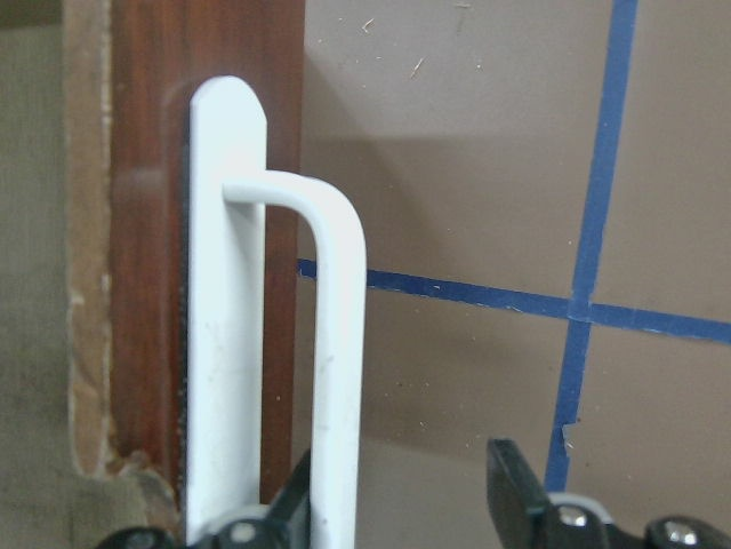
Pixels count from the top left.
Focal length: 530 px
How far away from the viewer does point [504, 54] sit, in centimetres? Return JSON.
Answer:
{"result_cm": 24.7}
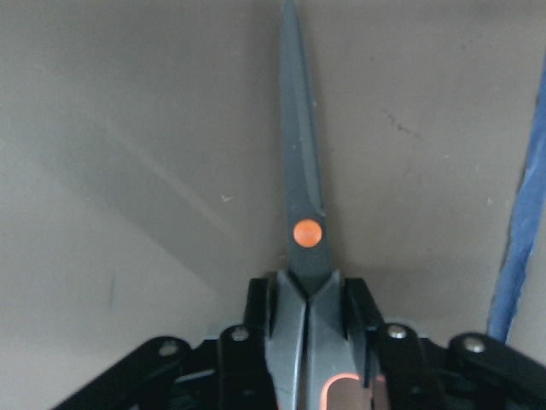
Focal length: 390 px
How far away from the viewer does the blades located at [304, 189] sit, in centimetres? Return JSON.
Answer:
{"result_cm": 13.9}
